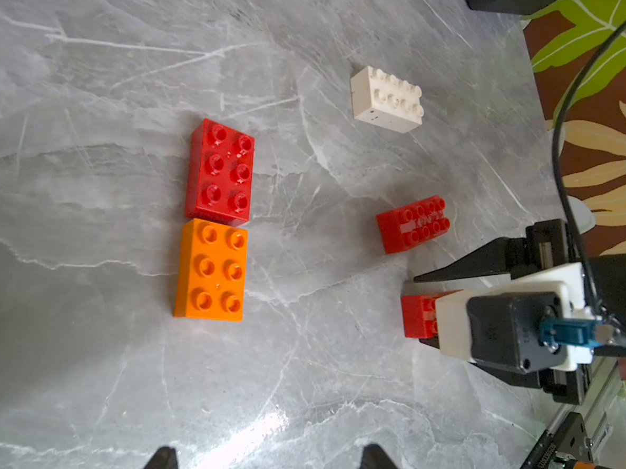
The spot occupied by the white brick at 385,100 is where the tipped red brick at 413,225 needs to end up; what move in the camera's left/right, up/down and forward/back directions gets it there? 2.6 cm to the left, 8.9 cm up and 1.2 cm back.
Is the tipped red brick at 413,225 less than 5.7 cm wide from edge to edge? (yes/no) Yes.
